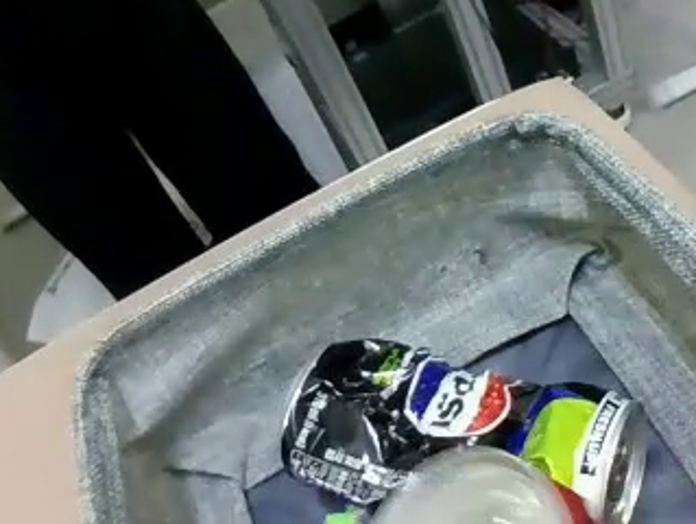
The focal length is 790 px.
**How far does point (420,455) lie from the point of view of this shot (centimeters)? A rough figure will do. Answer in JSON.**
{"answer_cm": 26}

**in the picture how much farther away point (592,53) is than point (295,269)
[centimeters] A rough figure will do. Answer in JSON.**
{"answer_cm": 128}

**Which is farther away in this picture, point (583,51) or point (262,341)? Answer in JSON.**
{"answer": "point (583,51)"}

